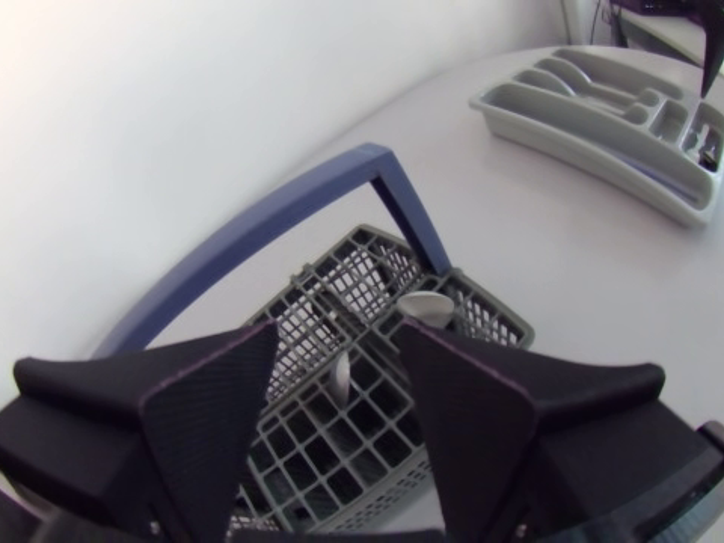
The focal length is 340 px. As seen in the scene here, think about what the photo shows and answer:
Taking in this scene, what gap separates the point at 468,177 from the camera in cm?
41.4

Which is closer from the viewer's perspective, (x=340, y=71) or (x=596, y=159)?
(x=596, y=159)

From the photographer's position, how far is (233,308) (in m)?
0.429

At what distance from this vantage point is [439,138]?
0.495m

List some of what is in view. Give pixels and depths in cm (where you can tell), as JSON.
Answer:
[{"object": "pale utensil handle", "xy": [346, 374]}, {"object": "blue handle", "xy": [279, 219], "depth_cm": 12.1}]

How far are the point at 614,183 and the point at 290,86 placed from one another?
0.535 meters

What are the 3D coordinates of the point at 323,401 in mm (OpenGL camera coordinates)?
(-19, -69, -171)

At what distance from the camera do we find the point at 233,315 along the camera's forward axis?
42.0cm

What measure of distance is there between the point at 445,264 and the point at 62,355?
780 mm

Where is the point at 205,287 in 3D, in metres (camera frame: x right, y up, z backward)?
(-0.056, -0.006, -0.115)

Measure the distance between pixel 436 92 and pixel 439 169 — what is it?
0.878 feet

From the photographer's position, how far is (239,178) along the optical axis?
0.577 meters

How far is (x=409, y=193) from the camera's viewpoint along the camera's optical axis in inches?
5.85

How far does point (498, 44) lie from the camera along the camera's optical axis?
2.424ft

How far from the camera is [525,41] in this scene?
787 millimetres

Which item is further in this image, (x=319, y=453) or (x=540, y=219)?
(x=540, y=219)

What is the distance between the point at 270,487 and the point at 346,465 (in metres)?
0.043

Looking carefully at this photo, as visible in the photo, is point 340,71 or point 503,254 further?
point 340,71
